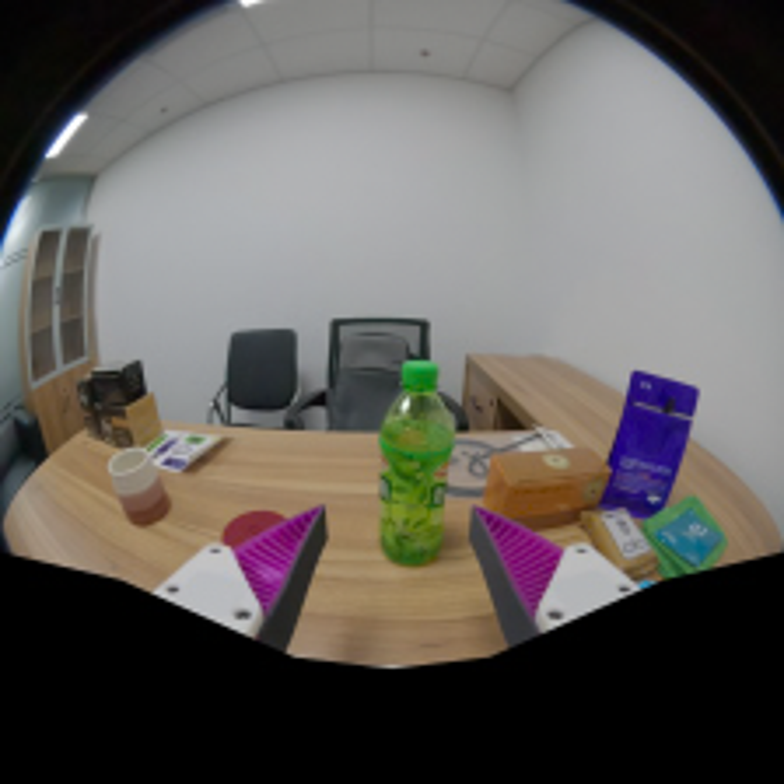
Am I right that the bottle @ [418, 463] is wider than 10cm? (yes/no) no
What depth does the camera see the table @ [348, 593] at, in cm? 26.6cm
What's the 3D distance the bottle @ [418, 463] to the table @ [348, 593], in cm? 16.8cm
